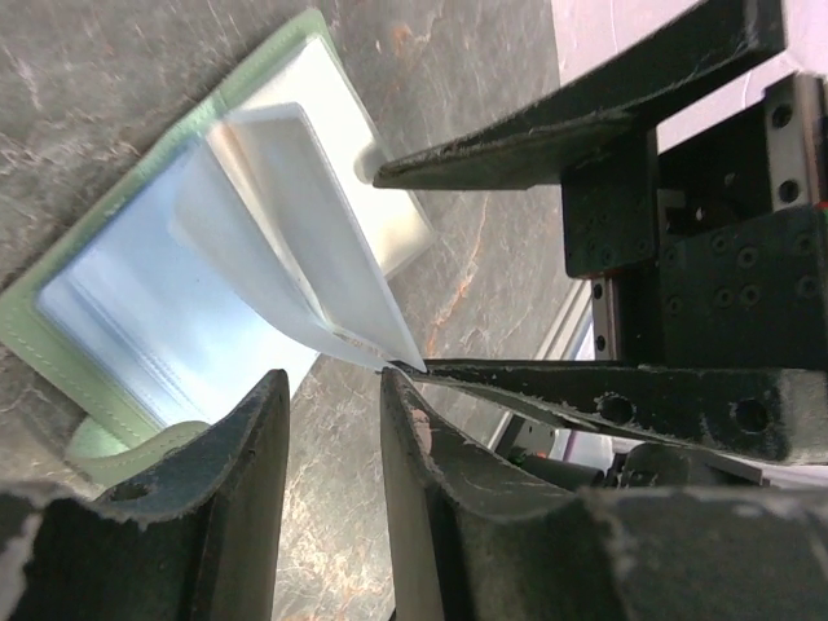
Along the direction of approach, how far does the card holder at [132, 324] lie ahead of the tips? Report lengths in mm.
The card holder at [132, 324]: 20 millimeters.

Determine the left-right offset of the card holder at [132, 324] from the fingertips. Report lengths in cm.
5.8 centimeters to the left, approximately.

